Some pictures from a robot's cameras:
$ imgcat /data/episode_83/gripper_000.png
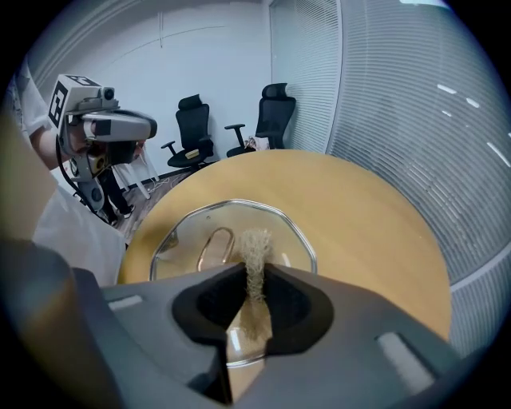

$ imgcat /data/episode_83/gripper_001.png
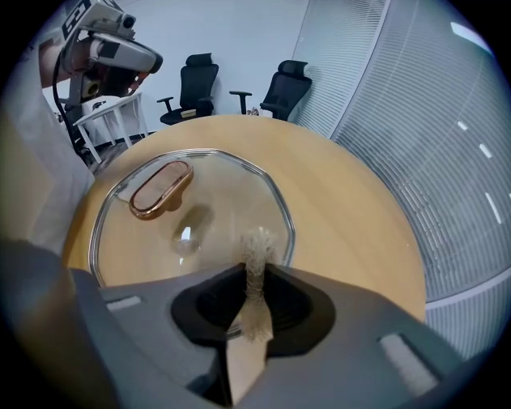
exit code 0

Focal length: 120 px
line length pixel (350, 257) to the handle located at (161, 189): 27.5 cm.
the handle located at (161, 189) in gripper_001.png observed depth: 9.6 cm.
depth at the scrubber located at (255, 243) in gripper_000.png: 11.0 cm.
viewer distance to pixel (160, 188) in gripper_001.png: 9.6 cm.
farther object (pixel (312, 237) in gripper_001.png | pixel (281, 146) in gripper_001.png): Pixel (281, 146) in gripper_001.png.
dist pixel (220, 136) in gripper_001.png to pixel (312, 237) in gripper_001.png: 32.4 cm.
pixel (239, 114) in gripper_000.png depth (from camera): 150.9 cm.
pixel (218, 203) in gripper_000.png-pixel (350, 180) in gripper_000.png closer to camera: Pixel (218, 203) in gripper_000.png.
